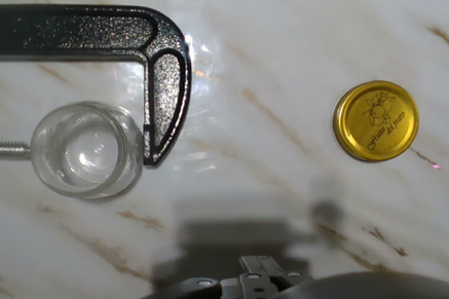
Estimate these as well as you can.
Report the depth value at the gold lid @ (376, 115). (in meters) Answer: about 0.407 meters
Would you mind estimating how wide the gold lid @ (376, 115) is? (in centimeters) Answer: about 7.3 centimeters
